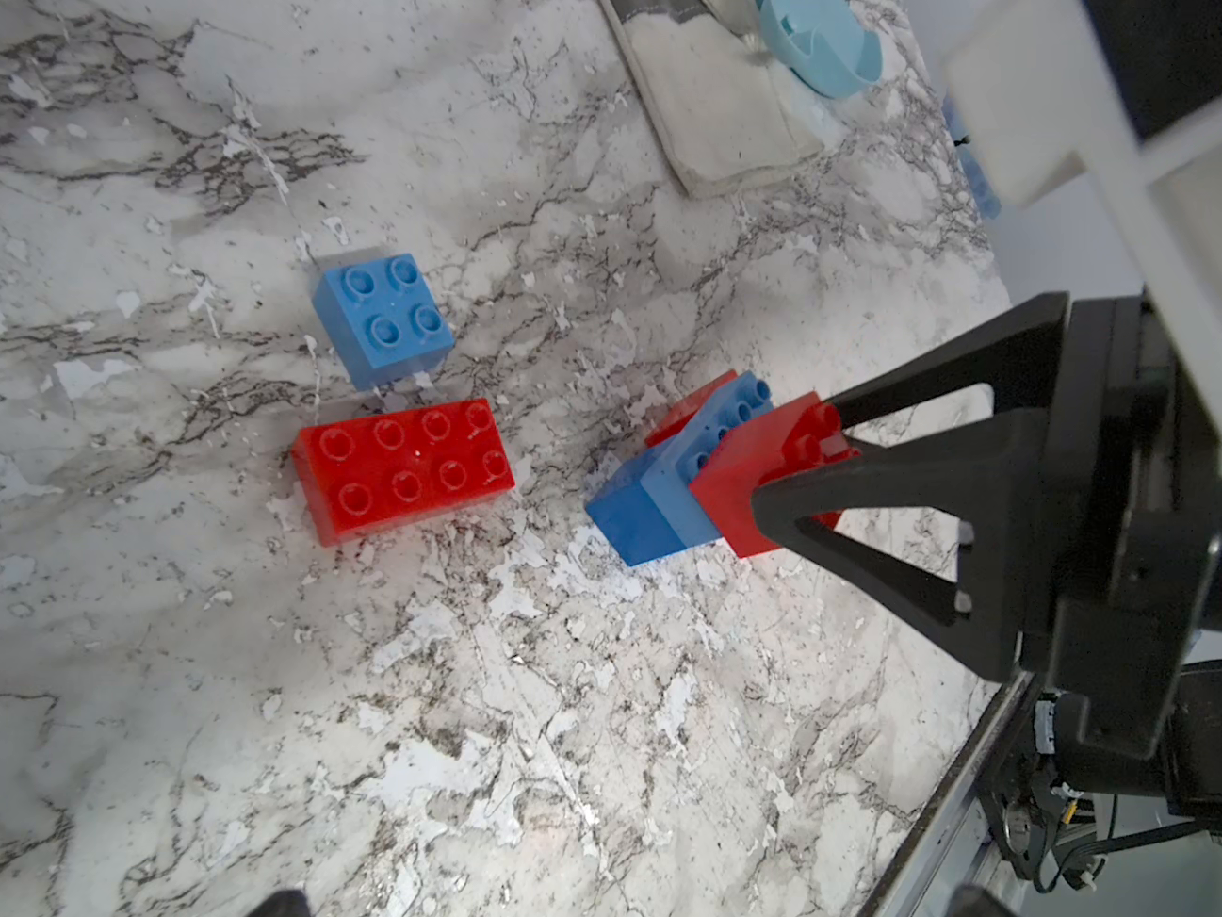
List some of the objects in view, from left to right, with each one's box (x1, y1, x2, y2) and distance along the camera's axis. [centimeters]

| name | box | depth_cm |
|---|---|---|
| blue toy brick | [314, 254, 455, 390] | 20.4 |
| blue toy brick | [587, 373, 772, 565] | 23.5 |

